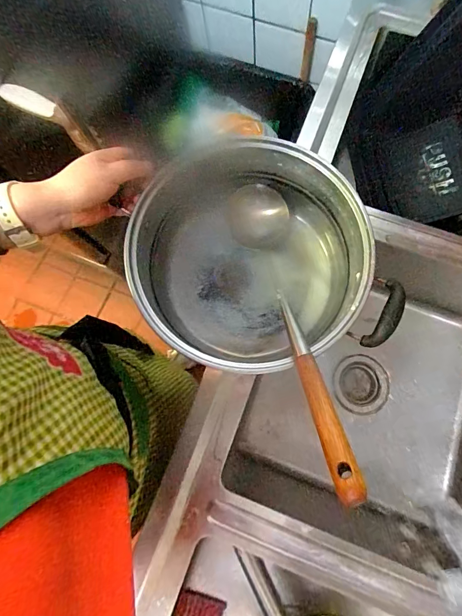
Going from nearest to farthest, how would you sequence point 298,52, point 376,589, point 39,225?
point 39,225 → point 376,589 → point 298,52

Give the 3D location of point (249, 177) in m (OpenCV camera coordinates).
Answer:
(0.029, -0.190, 0.481)

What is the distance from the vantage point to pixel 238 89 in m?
0.92

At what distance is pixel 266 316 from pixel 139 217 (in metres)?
0.22

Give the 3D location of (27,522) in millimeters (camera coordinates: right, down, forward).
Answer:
(-103, 108, 212)

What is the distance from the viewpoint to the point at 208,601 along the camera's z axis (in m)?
0.68

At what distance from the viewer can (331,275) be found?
507 millimetres

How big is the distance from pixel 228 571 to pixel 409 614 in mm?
341

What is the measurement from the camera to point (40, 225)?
0.35m

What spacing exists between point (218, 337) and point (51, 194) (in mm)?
271

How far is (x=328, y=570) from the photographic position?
45.7 centimetres

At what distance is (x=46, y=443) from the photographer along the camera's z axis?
0.26 meters

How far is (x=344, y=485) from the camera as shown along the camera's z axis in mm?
267

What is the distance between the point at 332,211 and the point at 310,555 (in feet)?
1.40

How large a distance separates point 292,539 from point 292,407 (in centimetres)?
30.1

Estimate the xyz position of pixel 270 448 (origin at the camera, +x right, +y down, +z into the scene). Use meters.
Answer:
(0.081, 0.256, 0.703)

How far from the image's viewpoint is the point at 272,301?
0.51m

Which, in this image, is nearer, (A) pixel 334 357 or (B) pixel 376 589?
(B) pixel 376 589

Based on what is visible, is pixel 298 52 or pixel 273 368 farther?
pixel 298 52

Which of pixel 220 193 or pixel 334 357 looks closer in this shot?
pixel 220 193

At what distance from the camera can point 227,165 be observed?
1.486ft

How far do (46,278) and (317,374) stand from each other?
4.070 feet

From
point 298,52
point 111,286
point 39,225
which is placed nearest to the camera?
point 39,225
